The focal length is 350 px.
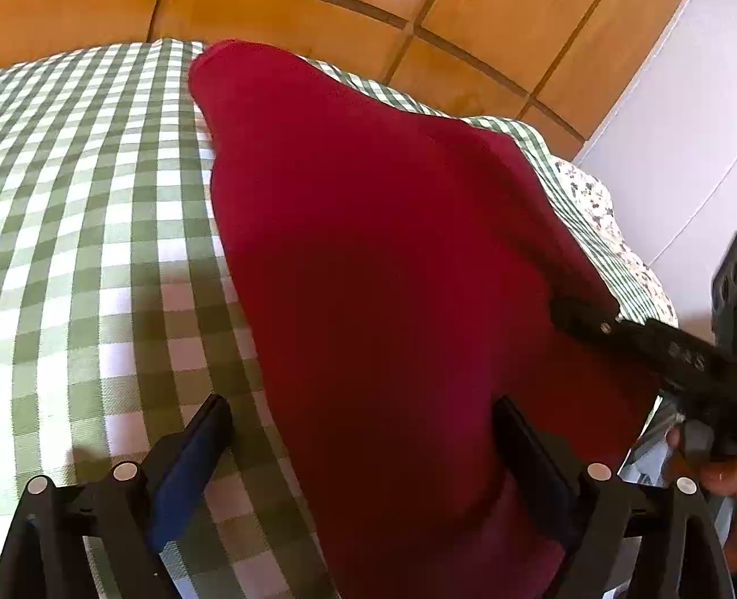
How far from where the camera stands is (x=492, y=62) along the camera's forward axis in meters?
0.537

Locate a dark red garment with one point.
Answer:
[398, 289]

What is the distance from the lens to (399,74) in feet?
1.677

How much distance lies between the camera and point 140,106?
0.222 m

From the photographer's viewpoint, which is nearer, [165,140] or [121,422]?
[121,422]

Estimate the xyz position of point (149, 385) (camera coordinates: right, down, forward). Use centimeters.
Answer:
(-8.3, 3.3, 11.1)

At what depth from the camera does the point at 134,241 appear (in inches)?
5.71

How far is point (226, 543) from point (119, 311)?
0.103 metres

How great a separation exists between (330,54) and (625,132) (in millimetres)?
898

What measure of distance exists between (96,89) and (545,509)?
1.402 ft

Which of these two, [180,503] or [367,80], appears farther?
[367,80]

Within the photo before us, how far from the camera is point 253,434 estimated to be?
0.118m

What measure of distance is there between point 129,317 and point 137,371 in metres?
0.026

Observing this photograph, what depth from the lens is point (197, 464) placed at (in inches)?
3.36

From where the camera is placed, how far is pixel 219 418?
0.103 m

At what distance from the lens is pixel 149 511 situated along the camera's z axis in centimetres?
5.9

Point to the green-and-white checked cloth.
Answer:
(50, 244)

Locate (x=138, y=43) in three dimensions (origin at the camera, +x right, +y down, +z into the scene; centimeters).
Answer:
(-29.2, -33.4, 28.3)

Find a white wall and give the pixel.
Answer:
(717, 113)

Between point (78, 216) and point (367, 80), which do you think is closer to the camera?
point (78, 216)
